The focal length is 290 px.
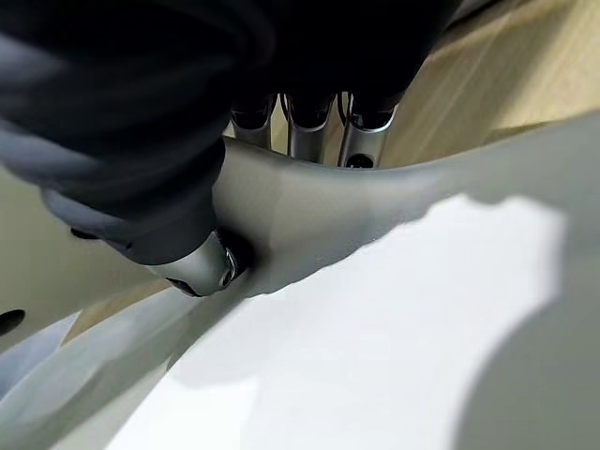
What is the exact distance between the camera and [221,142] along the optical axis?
0.245 feet

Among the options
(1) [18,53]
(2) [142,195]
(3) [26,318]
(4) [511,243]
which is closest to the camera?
(1) [18,53]

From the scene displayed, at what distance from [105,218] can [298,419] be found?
6.7 centimetres

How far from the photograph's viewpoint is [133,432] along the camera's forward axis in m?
0.101

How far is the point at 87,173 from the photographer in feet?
0.171

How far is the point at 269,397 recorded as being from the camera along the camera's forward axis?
0.085 m

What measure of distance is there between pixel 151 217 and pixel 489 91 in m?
0.225

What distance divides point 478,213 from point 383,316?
0.156ft

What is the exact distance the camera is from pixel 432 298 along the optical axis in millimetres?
85

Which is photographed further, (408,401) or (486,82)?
(486,82)

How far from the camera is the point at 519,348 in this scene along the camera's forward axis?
0.228 feet

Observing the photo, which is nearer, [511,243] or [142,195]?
[142,195]

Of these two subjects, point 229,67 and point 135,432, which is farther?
point 135,432

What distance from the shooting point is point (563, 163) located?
9.7cm

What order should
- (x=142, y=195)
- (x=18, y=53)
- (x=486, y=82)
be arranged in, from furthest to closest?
(x=486, y=82) > (x=142, y=195) > (x=18, y=53)

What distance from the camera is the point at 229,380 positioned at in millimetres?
95

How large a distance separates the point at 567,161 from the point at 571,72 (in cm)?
11.1

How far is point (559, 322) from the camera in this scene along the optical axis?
0.235ft

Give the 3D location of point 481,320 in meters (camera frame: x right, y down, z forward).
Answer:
(0.050, 0.021, 0.076)

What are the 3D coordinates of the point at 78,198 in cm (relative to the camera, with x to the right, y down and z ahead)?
(-4.1, -0.8, 5.9)

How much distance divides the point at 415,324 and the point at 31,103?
0.093 metres

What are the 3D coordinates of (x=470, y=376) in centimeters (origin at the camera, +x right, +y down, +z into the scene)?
(4.2, 3.1, 6.8)
